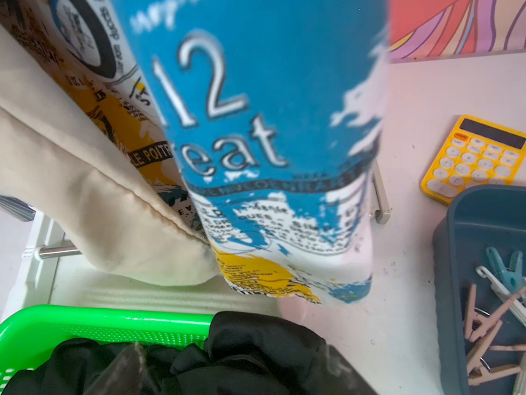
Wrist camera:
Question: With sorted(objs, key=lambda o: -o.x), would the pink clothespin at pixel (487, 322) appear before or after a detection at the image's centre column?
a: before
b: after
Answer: a

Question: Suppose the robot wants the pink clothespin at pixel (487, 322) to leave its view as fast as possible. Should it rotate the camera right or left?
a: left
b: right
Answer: a

